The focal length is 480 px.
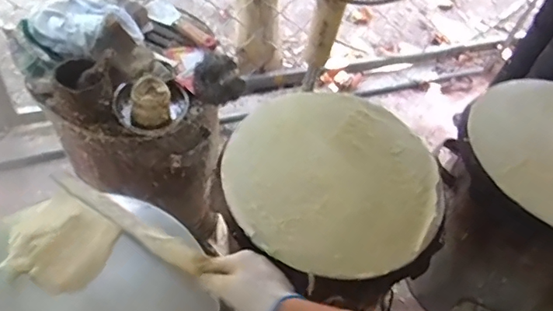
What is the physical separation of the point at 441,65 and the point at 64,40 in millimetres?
1820

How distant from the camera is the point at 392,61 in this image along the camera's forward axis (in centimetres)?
225.3

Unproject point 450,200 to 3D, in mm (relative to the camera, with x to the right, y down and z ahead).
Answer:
(366, 96, 1004)

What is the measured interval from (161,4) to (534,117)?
81.6cm

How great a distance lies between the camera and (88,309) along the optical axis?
2.102 ft

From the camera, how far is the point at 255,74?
2.05m

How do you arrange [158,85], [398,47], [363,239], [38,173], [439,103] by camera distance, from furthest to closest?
[398,47], [439,103], [38,173], [158,85], [363,239]

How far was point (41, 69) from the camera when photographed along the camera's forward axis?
2.905 feet

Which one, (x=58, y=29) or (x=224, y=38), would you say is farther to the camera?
(x=224, y=38)

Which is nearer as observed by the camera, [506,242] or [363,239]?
[363,239]

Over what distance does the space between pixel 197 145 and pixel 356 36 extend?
1.70 meters

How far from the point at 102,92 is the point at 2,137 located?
4.014ft

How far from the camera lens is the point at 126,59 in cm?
92.7

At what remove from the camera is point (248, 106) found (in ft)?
6.72

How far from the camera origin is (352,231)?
2.457ft

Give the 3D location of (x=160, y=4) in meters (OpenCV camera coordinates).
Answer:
(-0.257, -0.335, 1.055)

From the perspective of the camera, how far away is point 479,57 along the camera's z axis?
91.62 inches

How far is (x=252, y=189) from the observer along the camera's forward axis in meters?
0.78

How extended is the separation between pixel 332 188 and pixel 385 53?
1773 mm

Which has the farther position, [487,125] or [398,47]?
[398,47]

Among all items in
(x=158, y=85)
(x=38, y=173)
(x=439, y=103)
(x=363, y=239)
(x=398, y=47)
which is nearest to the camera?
(x=363, y=239)

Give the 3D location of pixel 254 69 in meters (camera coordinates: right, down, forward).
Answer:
(-0.095, -0.368, 2.039)

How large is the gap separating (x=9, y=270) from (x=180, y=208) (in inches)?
25.32
